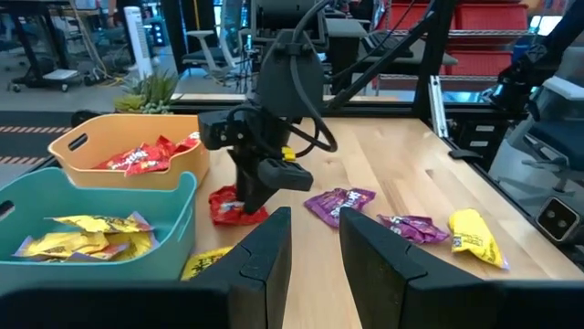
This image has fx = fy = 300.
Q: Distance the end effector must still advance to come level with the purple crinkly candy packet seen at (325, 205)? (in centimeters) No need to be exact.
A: About 28 centimeters
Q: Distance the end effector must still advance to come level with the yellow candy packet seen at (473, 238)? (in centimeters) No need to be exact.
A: About 20 centimeters
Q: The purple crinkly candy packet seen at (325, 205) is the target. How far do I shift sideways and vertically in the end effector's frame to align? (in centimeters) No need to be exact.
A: Right: 3 centimeters, down: 14 centimeters
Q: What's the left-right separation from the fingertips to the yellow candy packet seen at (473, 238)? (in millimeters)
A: Right: 197 millimeters
